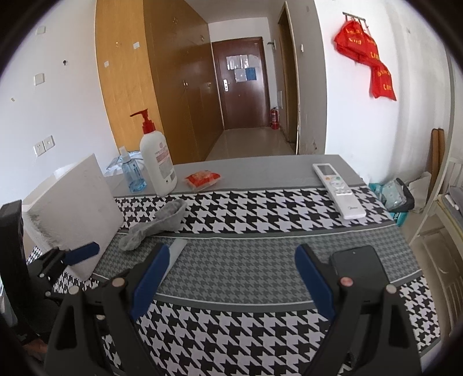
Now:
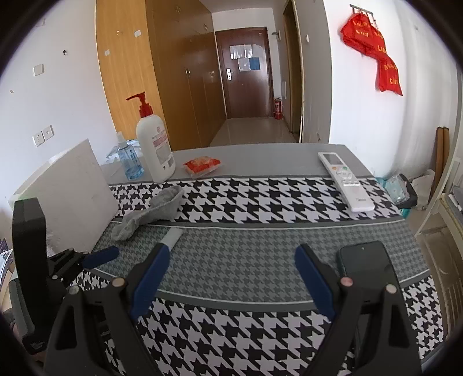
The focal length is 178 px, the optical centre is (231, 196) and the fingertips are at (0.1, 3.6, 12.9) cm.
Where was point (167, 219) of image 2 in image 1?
[172, 230]
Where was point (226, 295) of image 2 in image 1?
[229, 298]
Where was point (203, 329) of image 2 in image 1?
[209, 330]
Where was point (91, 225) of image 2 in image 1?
[98, 235]
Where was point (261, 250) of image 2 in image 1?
[260, 257]
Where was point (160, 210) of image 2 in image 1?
[166, 222]
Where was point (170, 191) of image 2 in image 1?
[174, 204]
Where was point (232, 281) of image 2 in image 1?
[234, 285]
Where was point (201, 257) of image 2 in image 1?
[205, 264]
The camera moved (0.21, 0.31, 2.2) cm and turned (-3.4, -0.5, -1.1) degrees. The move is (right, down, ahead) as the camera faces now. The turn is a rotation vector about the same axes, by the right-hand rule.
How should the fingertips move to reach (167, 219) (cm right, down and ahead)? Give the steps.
Same point in image 1: (172, 230)
Lens distortion: small
Corrected for the turn = (172, 230) rotated by (3.4, 0.5, 1.1) degrees = (174, 218)
Shift in x = 174 - 167 = 7 px, too small to triangulate
Depth: about 26.5 cm
Right of the camera: about -10.1 cm
Down from the camera: about 3.5 cm
From the fingertips = (right, down, depth) - fingertips = (-10.1, 3.5, 26.5) - (0.1, 3.6, 12.9) = (-10.2, -0.1, 13.6) cm
Between the fingers? no
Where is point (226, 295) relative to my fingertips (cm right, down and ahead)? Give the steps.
Same point in image 1: (229, 298)
Lens distortion: too large to triangulate
Depth: about 16.9 cm
Right of the camera: about -0.6 cm
Down from the camera: about 10.5 cm
From the fingertips = (right, down, depth) - fingertips = (-0.6, 10.5, 16.9) - (0.1, 3.6, 12.9) = (-0.7, 6.9, 4.0) cm
Between the fingers? no
